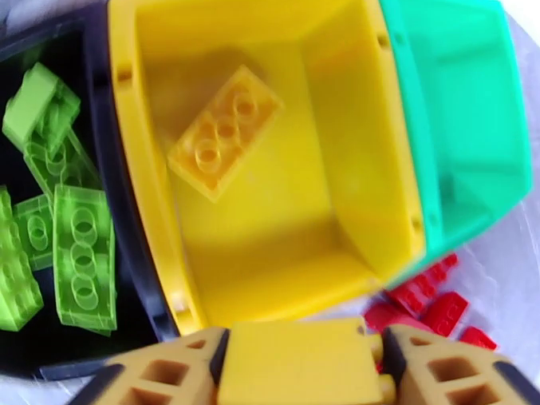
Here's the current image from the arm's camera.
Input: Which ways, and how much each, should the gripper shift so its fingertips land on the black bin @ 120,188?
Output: Go 6.9 centimetres left, 3.2 centimetres up and 3.3 centimetres forward.
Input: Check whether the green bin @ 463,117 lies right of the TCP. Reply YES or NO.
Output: YES
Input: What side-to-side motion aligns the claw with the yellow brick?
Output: Roughly 0.6 centimetres left for the yellow brick.
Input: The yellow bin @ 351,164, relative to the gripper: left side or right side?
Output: Right, I think.
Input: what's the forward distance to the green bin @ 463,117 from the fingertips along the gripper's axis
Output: 18.0 centimetres from the fingertips.
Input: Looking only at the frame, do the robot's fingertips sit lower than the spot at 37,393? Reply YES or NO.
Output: NO.
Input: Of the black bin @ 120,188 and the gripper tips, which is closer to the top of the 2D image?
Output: The black bin @ 120,188 is nearer the top of the 2D image than the gripper tips.
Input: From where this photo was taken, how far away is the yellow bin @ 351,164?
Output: 18.7 centimetres from the camera.
